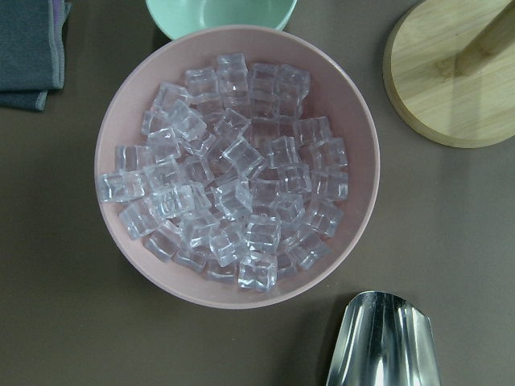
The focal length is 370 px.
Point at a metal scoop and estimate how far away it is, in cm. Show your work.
Pixel: (385, 347)
Opposite edges: (338, 338), (432, 338)
Apparent size = 432 - 338 = 94 px
Actual size ≈ 8.2 cm
Depth = focal length · actual size / apparent size = 370 · 8.2 / 94 = 32.3 cm
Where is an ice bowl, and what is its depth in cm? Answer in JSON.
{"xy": [333, 96], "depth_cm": 28.5}
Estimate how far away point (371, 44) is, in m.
0.362
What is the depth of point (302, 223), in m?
0.291
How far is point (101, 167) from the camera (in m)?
0.271
